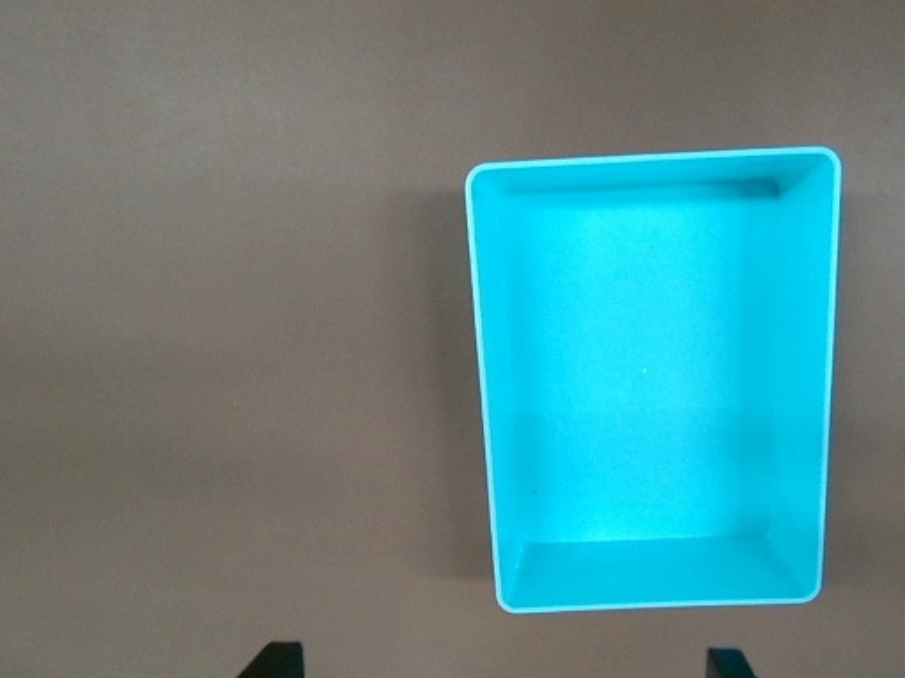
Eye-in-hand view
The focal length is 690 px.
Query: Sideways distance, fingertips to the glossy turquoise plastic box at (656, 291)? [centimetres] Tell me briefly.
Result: About 9 cm to the right, I think.
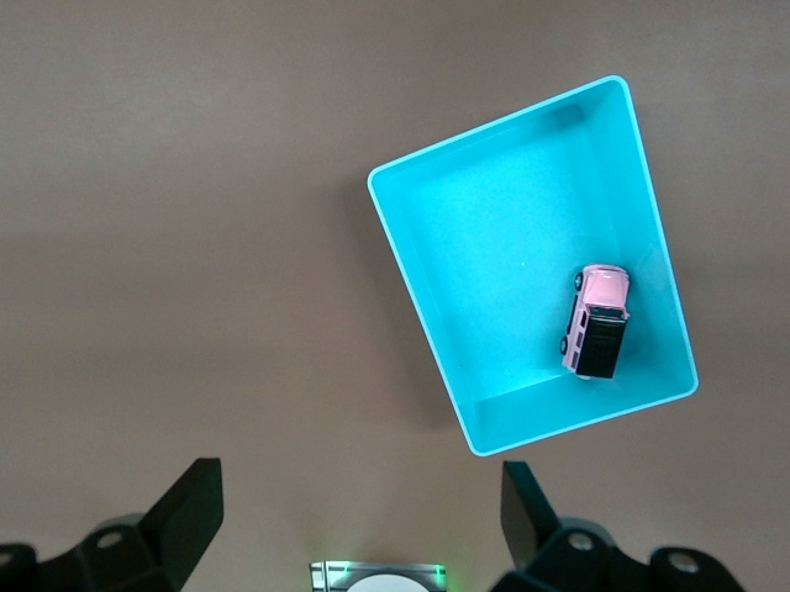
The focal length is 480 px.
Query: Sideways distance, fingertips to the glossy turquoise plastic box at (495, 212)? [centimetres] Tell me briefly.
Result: About 12 cm to the right, I think.
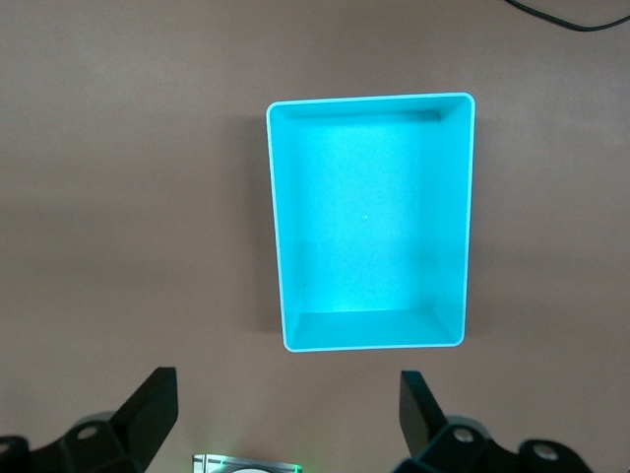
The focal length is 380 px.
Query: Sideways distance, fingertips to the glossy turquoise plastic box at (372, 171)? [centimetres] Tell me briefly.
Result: About 9 cm to the right, I think.
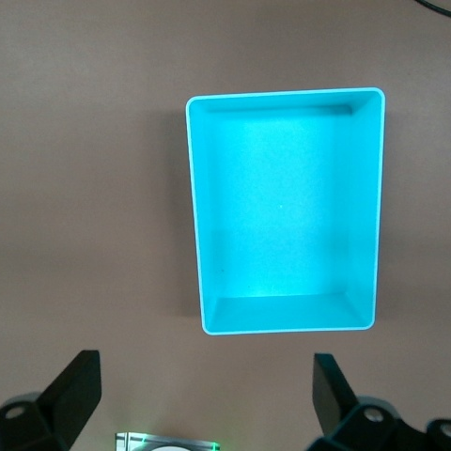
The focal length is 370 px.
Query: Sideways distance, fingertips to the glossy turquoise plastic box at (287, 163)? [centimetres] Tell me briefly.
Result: About 9 cm to the right, I think.
